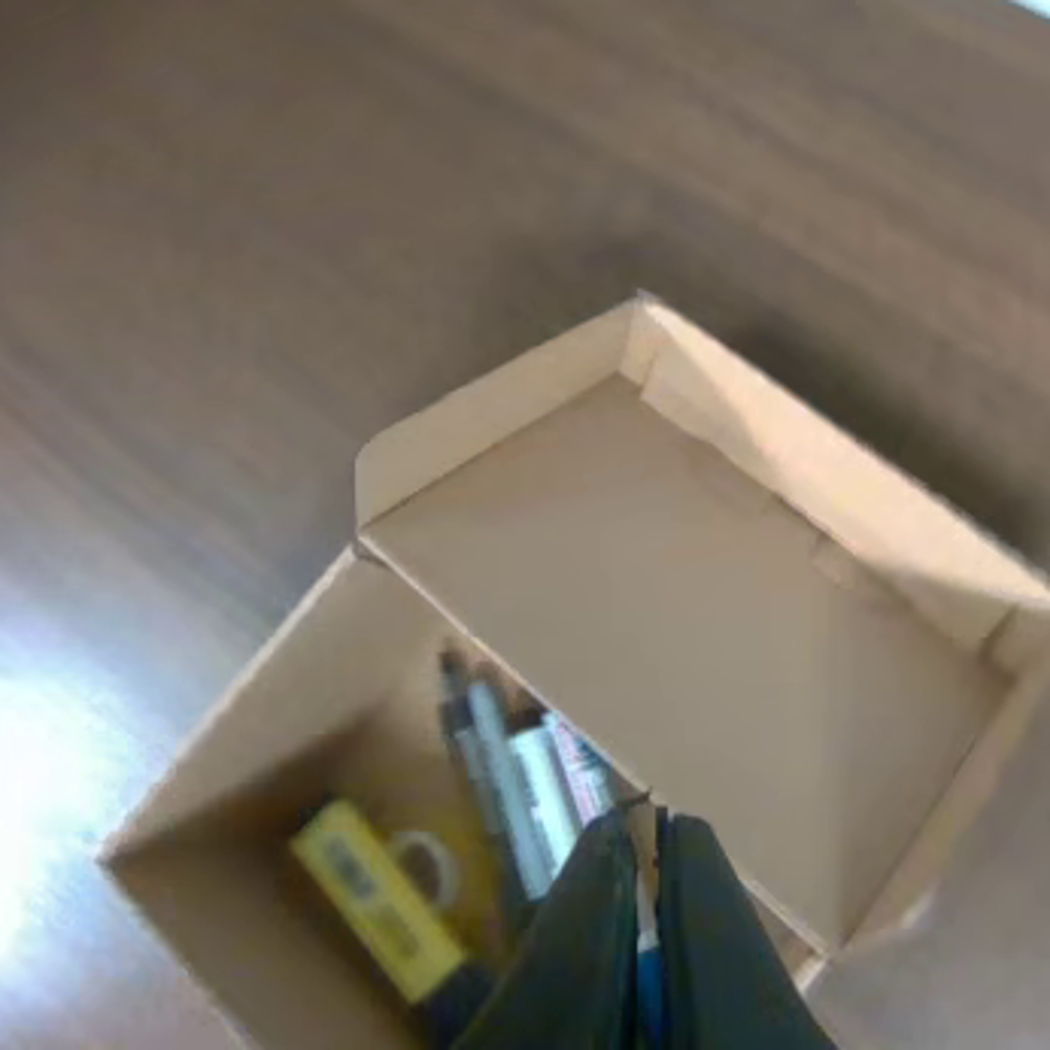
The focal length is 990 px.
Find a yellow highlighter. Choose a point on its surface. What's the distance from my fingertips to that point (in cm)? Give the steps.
Where the fingertips would meet: at (650, 862), depth ≈ 9.5 cm
Yellow highlighter: at (441, 984), depth ≈ 35.3 cm
Forward = object depth − fingertip depth = 35.3 − 9.5 = 25.8 cm
Right of the fingertips ≈ -7.6 cm
Down from the fingertips ≈ 14.0 cm
Straight-line distance = √(forward² + right² + down²) = √(25.8² + (-7.6)² + 14.0²) = 30.3 cm
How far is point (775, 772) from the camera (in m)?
0.302
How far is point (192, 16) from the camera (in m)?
0.534
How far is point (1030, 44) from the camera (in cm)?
41.9
